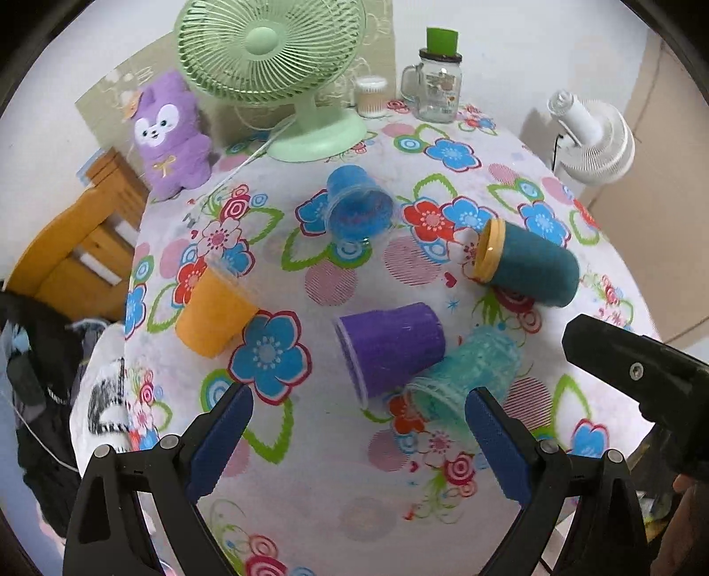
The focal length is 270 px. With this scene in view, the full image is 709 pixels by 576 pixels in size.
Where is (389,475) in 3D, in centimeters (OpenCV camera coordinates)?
(2.8, 14.0, 19.9)

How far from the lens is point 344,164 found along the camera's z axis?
14.00 inches

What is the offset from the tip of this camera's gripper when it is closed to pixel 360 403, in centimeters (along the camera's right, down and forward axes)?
(0.3, 4.7, 9.6)

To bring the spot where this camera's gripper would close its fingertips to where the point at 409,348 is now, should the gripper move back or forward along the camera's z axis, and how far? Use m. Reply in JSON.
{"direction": "forward", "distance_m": 0.055}

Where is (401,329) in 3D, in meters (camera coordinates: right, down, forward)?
(0.031, 0.015, 0.189)

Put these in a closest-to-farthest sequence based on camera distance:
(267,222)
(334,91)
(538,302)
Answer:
(538,302) → (267,222) → (334,91)

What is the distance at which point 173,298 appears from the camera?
11.39 inches

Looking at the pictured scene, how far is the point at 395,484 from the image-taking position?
0.20 metres

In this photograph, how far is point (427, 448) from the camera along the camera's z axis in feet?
0.67

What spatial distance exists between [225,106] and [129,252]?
41.9 centimetres

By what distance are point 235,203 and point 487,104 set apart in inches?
25.98

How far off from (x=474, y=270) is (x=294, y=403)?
0.22 m

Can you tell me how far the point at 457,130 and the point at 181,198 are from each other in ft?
1.64

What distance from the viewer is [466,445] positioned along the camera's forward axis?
0.20 metres

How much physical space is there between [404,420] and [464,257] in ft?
0.59

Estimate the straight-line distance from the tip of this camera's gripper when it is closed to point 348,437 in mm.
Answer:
113

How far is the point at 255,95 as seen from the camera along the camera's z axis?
0.23 m

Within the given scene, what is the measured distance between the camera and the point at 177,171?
0.33 metres

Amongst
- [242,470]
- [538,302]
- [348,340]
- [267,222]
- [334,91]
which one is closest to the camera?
[348,340]

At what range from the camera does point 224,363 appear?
0.25m

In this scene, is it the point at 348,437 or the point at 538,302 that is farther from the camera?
the point at 538,302

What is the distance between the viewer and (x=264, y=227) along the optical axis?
0.32 metres

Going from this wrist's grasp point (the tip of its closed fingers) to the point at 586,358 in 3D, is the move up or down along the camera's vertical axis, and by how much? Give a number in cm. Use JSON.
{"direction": "up", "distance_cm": 1.7}

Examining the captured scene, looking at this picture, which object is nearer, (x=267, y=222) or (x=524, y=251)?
(x=524, y=251)

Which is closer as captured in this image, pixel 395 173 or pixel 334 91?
pixel 395 173

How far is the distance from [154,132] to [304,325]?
40.0 centimetres

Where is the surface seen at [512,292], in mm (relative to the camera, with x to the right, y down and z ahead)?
(165, -18, 254)
